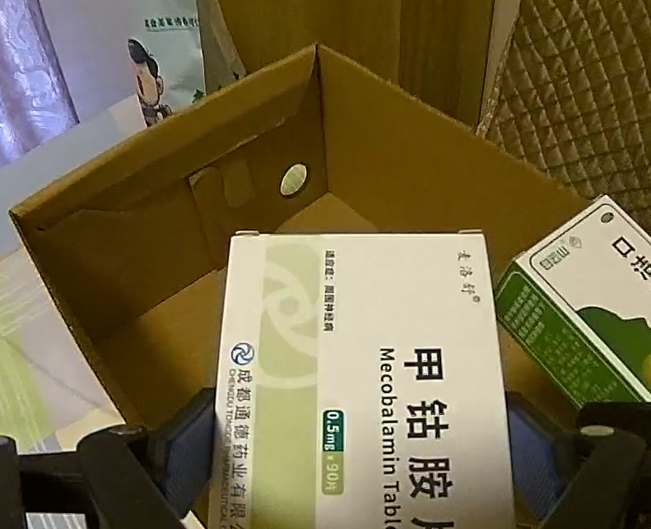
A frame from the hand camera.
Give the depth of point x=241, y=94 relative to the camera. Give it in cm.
34.1 cm.
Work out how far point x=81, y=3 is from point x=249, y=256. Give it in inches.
34.8 in.
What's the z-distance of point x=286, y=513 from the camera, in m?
0.125 m.
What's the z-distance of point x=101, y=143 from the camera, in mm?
520 mm.
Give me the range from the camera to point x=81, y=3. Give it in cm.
85.3 cm.
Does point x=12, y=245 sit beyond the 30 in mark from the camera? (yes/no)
No.
